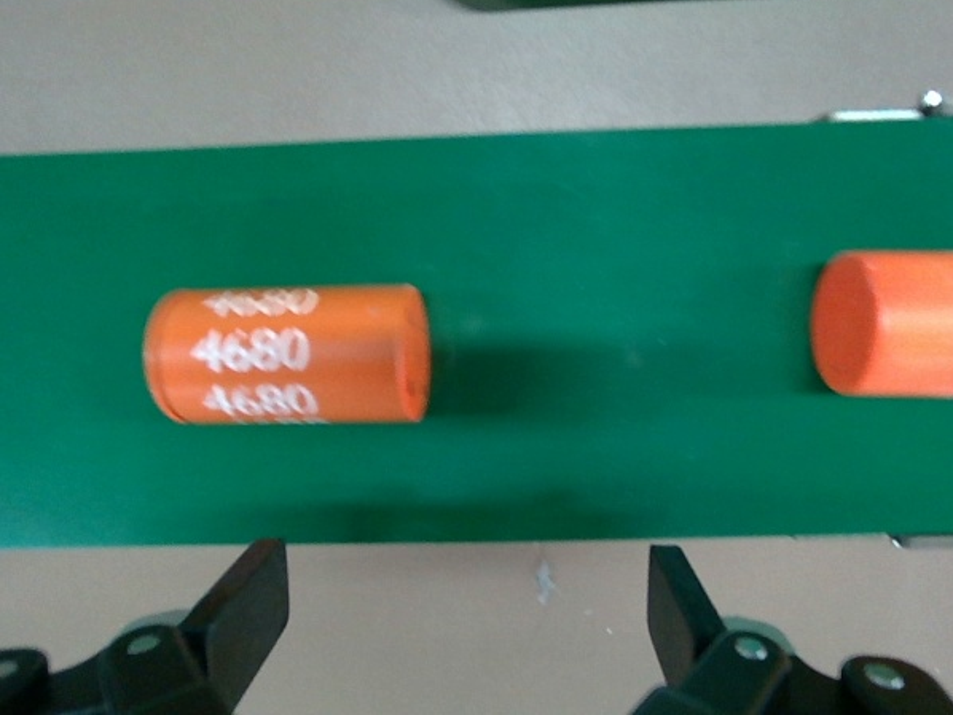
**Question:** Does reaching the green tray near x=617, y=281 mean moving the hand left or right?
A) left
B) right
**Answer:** B

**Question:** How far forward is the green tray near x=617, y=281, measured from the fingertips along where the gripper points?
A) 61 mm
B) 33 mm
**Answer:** A

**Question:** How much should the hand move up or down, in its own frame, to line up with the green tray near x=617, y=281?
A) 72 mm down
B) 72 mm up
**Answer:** B

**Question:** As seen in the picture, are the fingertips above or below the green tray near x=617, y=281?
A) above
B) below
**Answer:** B

